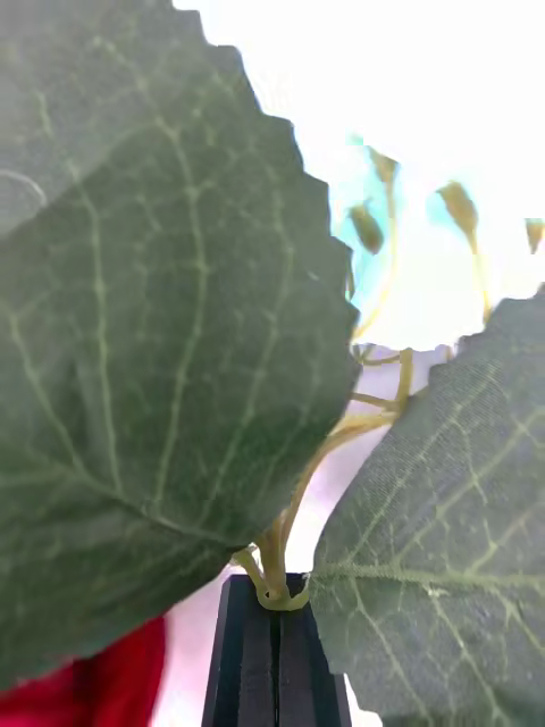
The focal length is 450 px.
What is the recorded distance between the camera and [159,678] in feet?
0.467

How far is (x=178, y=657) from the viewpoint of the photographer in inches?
5.62

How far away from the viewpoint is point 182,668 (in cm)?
14.2

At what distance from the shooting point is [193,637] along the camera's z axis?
141 mm
